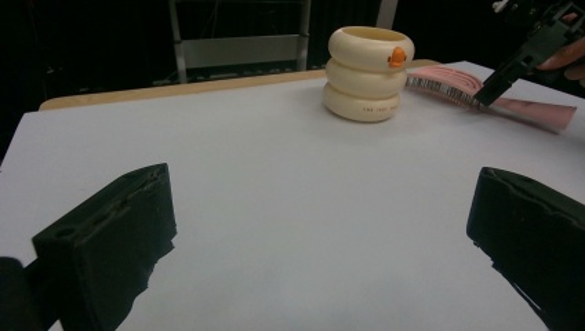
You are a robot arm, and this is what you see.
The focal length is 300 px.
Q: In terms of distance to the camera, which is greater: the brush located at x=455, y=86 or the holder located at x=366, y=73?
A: the brush
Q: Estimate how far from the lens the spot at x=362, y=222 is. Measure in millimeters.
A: 236 mm
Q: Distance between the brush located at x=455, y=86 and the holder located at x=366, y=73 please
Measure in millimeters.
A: 182 mm
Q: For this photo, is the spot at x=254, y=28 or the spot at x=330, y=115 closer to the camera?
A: the spot at x=330, y=115
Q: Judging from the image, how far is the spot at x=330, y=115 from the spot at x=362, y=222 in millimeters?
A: 195 mm
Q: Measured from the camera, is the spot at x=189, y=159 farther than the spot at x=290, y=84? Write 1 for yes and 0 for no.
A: 0
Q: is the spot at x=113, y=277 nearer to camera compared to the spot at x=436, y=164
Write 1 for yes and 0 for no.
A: 1
